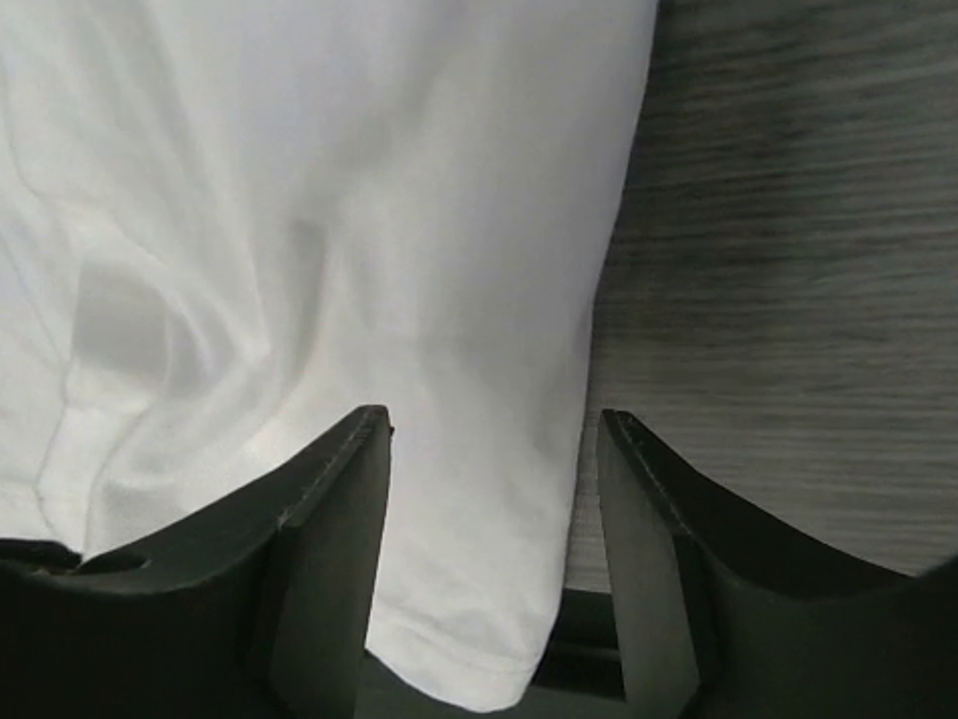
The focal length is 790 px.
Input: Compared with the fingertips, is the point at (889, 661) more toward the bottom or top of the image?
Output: bottom
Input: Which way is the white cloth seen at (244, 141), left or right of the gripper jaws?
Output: left
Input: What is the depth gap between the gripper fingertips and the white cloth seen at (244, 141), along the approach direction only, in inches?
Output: 2.0
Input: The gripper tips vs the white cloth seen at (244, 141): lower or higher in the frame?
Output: lower
